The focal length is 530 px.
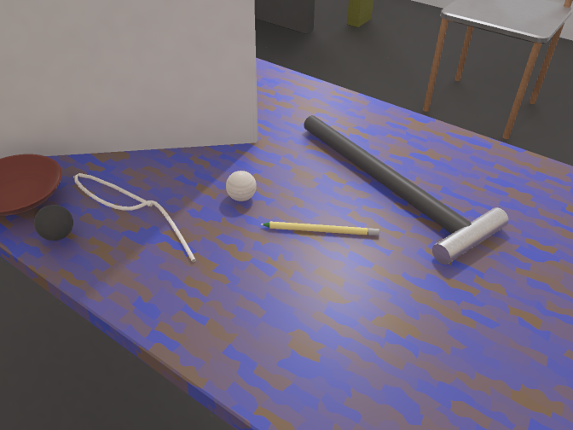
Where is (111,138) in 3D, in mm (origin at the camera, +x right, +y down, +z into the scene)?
(-253, -110, 762)

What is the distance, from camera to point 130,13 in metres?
0.650

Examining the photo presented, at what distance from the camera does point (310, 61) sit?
2.816 meters

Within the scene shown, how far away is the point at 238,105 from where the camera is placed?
75.4 cm

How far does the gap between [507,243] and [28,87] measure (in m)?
0.647

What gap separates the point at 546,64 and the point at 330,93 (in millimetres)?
1891

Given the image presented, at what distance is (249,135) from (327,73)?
6.685ft

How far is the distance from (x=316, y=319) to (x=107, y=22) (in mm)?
443

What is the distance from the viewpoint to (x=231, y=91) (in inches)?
29.08

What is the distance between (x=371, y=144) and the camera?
2.628 feet

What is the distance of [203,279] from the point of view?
0.594 metres

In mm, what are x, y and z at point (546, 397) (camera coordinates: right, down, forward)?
(243, 171, 490)

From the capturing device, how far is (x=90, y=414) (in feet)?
4.329

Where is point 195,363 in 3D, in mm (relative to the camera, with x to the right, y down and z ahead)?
(-89, 144, 513)

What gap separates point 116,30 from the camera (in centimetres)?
66.1

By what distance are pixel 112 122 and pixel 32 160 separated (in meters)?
0.119

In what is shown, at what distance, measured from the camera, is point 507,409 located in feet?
1.577
